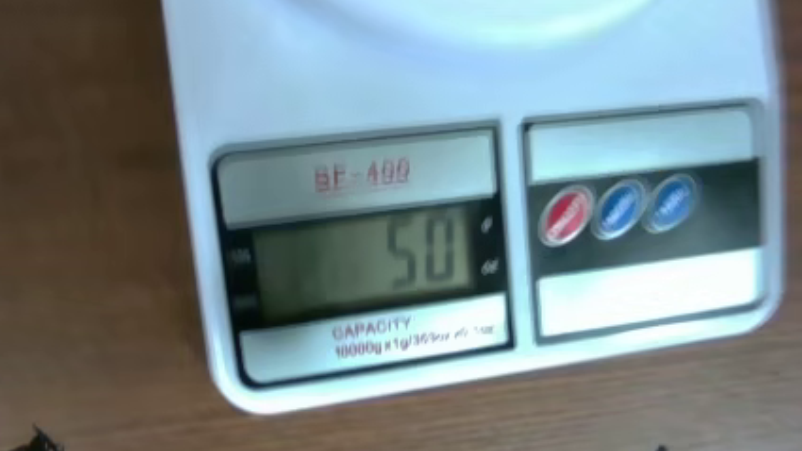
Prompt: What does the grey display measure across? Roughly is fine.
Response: 0.02 m

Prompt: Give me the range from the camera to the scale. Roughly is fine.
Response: 0.14 m

